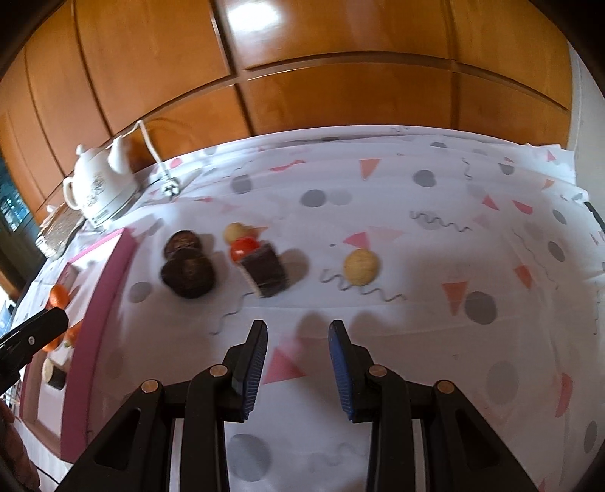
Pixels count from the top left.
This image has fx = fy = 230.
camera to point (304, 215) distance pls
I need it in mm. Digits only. 243
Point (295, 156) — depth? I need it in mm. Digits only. 341
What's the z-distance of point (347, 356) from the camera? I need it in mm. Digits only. 90
